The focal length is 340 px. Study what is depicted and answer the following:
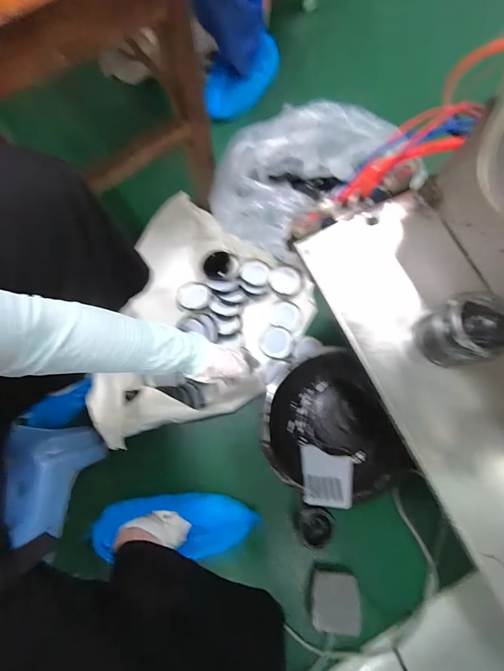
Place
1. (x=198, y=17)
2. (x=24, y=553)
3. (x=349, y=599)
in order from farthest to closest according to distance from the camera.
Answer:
(x=198, y=17), (x=349, y=599), (x=24, y=553)

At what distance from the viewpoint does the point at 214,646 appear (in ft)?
1.181

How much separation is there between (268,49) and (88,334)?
858 millimetres

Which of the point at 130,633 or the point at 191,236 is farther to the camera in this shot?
the point at 191,236

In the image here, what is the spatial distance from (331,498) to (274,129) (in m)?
0.659

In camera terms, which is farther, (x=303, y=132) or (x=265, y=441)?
(x=303, y=132)

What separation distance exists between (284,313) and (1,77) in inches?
20.61

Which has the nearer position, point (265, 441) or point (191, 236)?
point (265, 441)

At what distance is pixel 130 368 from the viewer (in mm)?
382

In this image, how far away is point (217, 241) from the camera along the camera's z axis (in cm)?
71.8

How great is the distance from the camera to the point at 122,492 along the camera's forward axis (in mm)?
636

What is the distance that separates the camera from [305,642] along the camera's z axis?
0.568m

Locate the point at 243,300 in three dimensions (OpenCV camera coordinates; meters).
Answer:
(-0.017, -0.071, 0.686)

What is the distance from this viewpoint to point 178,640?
0.363m

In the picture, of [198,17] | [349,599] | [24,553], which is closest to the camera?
[24,553]

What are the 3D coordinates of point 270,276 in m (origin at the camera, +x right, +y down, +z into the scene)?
(0.038, -0.124, 0.718)

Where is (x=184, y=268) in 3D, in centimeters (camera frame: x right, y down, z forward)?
(-14.0, -14.1, 71.5)

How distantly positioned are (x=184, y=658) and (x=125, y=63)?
3.554ft

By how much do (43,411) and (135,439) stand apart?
188 millimetres

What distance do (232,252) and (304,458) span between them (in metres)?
0.432

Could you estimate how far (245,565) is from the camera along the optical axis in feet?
1.982

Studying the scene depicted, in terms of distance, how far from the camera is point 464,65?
0.335 meters

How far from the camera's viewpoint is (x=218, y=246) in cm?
72.1
